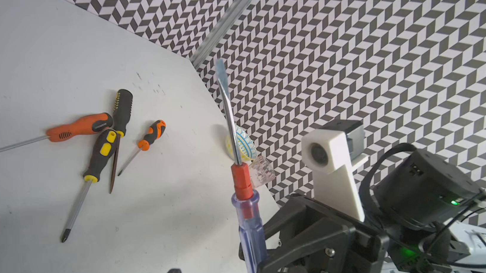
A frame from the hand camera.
(1) What is the lateral distance, with direction, from the gripper tips to the screwdriver at [157, 128]? Use cm. Leave out the unit. Count right as positive.
Solution: -12.9
(2) Would the screwdriver at [157, 128] remain out ahead of the end effector after it moves 40 cm forward? Reply YES or NO.
Solution: NO
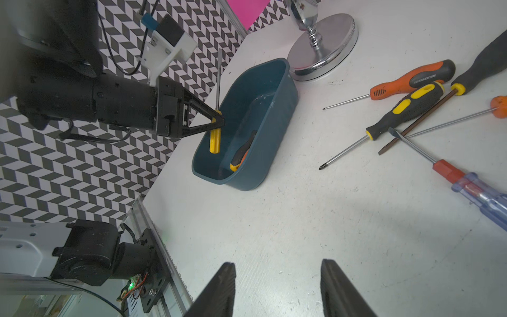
(3) What is the lateral distance, with direction, from the gripper tips to the teal storage box at [259, 102]? Use cm. Leave out the unit. Count right as positive.
Solution: -1.7
(4) Would the screwdriver at [437, 71] remain out ahead of the end effector after it moves 7 cm forward? Reply YES or NO.
Solution: YES
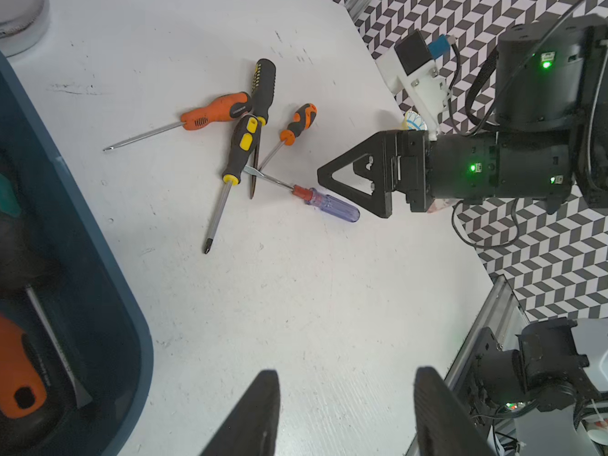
(5) What is the lateral distance, with direction, from the gripper tips to the big orange screwdriver at [3, 400]? Use cm. Leave out the unit. Count right as positive.
Solution: -15.0
(6) Would the big orange screwdriver at [3, 400] remain out ahead of the end effector after it moves 4.1 cm forward? Reply YES or NO.
Solution: NO
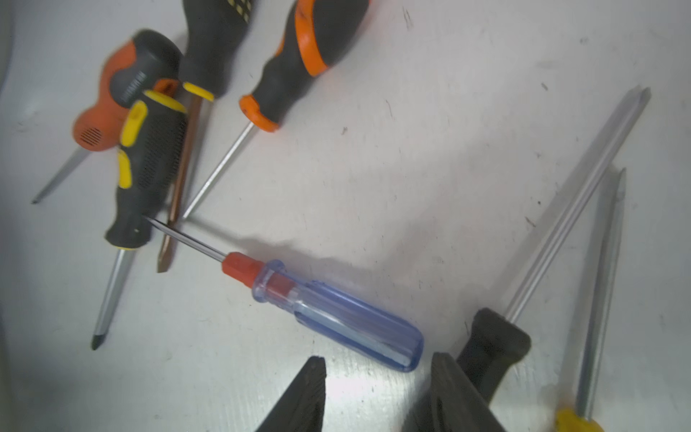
(7) What is the lateral distance, with direction, from the gripper tips to the black-handled screwdriver at [322, 24]? Use cm. Leave out the unit. Count right as positive.
Solution: -1.7
(8) Would the black-handled screwdriver at [322, 24] remain out ahead of the end effector after it moves 4 cm forward? Reply YES or NO.
Solution: YES
